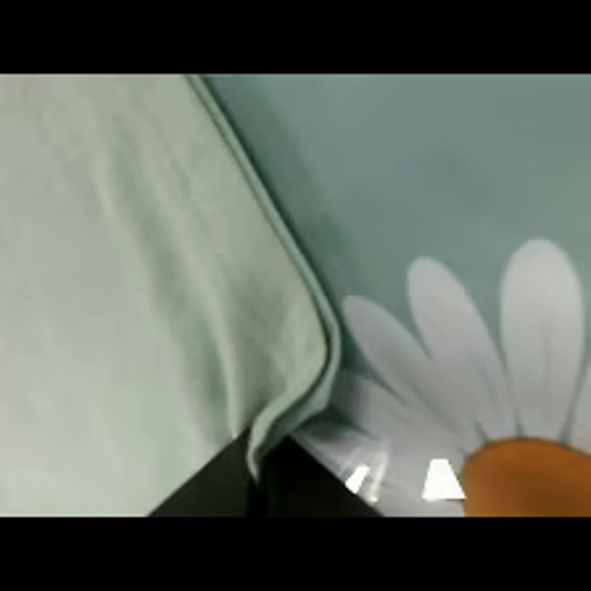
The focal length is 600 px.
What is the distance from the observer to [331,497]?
0.141 meters

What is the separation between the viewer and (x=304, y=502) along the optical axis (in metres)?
0.138
